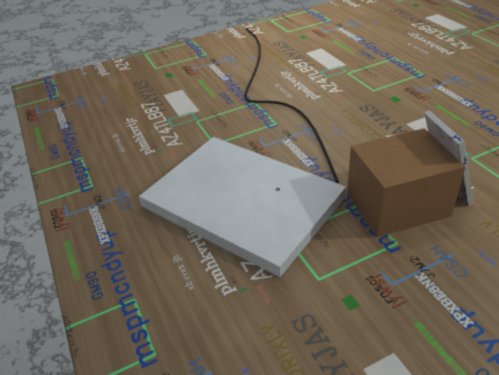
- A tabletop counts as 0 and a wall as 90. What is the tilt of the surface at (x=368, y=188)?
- 90°
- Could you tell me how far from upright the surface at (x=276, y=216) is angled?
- 90°
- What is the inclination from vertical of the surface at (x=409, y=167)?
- 90°
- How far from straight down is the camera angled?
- 49°
